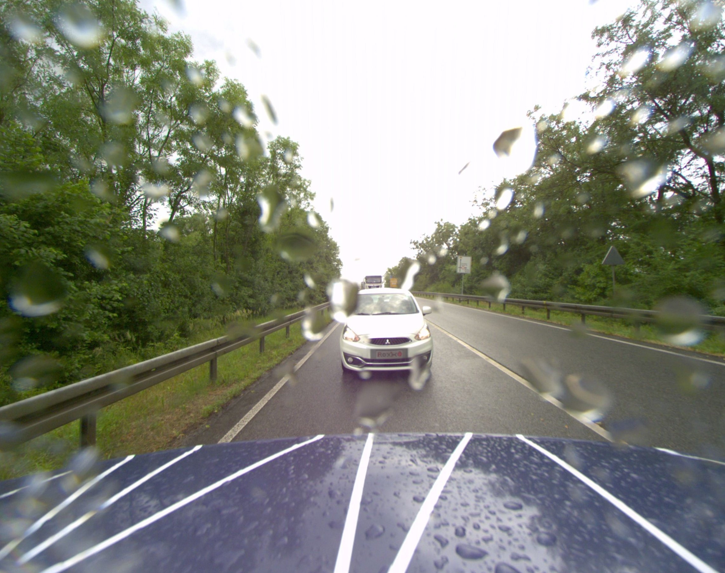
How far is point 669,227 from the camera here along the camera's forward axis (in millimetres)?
12373

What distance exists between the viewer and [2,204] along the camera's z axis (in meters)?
5.33

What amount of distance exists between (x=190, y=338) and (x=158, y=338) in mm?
960

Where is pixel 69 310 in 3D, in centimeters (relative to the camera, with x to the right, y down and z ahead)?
(-483, 41, 494)

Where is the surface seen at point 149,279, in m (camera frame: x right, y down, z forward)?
(-5.05, -0.15, 7.04)

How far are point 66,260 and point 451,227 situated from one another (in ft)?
162

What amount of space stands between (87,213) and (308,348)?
5639 mm

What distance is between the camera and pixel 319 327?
36.5 ft

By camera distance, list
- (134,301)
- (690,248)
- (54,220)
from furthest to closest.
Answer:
1. (690,248)
2. (134,301)
3. (54,220)

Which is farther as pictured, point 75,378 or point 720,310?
point 720,310

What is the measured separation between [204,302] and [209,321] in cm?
142

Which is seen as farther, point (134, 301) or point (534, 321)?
point (534, 321)

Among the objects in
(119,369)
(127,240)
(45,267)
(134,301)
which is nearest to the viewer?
(45,267)

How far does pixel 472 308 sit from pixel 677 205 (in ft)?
34.7

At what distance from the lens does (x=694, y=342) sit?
7253mm

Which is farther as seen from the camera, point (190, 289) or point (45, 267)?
point (190, 289)

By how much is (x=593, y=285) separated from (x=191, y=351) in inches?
588

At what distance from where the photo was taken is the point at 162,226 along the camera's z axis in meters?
8.33

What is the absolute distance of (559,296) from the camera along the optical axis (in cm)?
1478

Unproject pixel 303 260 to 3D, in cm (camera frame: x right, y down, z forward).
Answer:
(-542, -242, 2690)

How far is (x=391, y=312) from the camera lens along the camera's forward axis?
6737mm

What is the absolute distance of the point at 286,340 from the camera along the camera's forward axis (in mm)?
8563

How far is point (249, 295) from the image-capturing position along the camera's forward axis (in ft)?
41.6
